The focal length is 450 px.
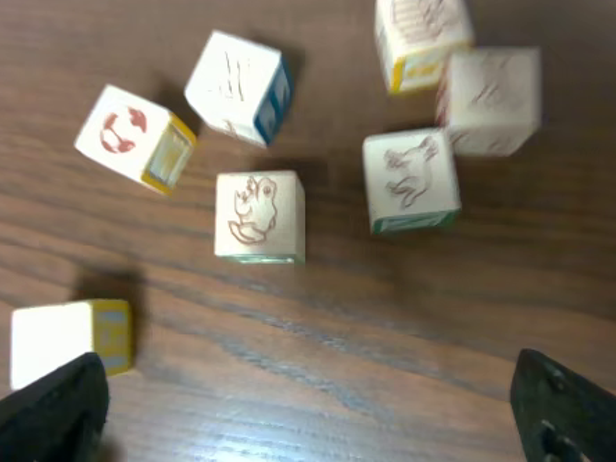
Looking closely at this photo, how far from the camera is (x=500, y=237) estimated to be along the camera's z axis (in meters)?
0.180

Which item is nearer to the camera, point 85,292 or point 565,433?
point 565,433

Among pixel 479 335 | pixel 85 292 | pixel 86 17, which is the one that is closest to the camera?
pixel 479 335

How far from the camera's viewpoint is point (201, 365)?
186mm

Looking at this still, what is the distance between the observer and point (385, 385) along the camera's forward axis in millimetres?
177

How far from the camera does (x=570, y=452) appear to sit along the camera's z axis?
81 millimetres

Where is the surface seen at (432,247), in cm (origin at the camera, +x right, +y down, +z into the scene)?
(5.0, 0.7, 18.3)

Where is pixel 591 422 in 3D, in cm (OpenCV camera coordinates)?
(4.4, 3.0, 7.1)

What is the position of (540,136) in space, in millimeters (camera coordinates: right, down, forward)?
(95, -39, 184)

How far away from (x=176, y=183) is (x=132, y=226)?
0.028 meters

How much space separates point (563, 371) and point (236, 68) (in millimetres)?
146

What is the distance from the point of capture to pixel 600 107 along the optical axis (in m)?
0.183

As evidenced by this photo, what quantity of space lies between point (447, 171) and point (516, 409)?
0.084 meters

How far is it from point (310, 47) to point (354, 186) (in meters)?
0.068

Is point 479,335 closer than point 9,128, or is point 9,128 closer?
point 479,335

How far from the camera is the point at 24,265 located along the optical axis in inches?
8.02

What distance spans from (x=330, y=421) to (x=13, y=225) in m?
0.169

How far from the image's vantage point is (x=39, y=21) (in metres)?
0.225

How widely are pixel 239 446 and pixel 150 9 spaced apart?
20.5cm

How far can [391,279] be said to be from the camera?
0.183m

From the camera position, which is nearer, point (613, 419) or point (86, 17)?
point (613, 419)

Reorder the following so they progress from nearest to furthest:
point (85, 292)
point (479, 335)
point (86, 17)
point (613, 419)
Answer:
point (613, 419), point (479, 335), point (85, 292), point (86, 17)

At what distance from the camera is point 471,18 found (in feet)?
0.644
